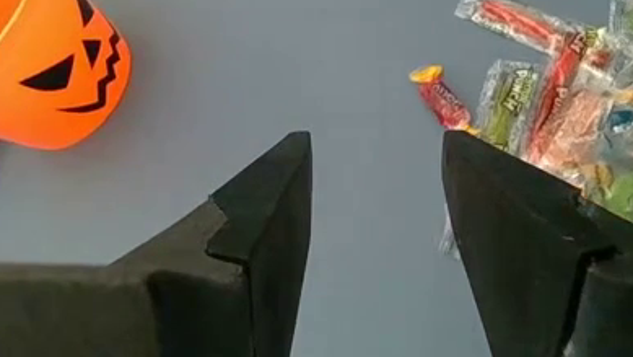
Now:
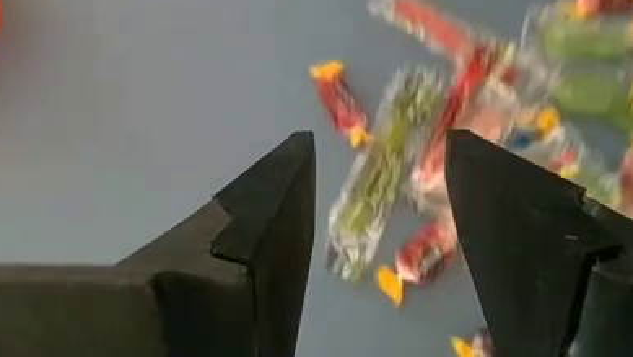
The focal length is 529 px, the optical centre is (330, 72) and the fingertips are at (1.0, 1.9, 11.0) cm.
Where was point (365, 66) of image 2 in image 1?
[461, 66]
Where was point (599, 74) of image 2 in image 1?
out of view
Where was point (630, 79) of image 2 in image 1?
out of view
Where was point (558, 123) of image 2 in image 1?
out of view
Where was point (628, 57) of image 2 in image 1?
out of view
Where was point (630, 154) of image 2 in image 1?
out of view
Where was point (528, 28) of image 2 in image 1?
[615, 11]
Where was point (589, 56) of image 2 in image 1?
out of view
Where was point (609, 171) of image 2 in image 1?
out of view
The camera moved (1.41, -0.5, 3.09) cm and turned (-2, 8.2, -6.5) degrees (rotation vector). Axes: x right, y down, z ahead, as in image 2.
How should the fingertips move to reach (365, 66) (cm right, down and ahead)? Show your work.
In image 1: (461, 66)
Lens distortion: small
With the camera's turn undone = (461, 66) rotated by (2, -8.2, 6.5) degrees = (384, 58)
Disparity in x = 384 - 365 = 19 px
Pixels from centre = 384 - 330 = 54 px
Depth = (focal length · move right - pixels from centre · move ahead) / disparity = (529 · 1.41 - 54 · 3.09) / 19 = (745.89 - 166.86) / 19 = 579.03 / 19 = 30.5 cm
Right of the camera = (x - centre x) · depth / focal length = (365 - 330) · 30.5 / 529 = 2.0 cm
Down from the camera = (y - centre y) · depth / focal length = (66 - 72) · 30.5 / 529 = -0.3 cm
From the fingertips = (right, down, depth) - fingertips = (2.0, -0.3, 30.5) - (1.0, 1.9, 11.0) = (1.0, -2.2, 19.5) cm
Would closing now pinch that exact spot? no
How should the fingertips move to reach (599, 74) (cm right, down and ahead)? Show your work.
In image 1: out of view, so can't triangulate
Depth ≈ 27.8 cm
Right of the camera = (x - centre x) · depth / focal length = (599 - 330) · 27.8 / 529 = 14.1 cm
Down from the camera = (y - centre y) · depth / focal length = (74 - 72) · 27.8 / 529 = 0.1 cm
From the fingertips = (right, down, depth) - fingertips = (14.1, 0.1, 27.8) - (1.0, 1.9, 11.0) = (13.1, -1.8, 16.8) cm
Would closing now pinch that exact spot? no
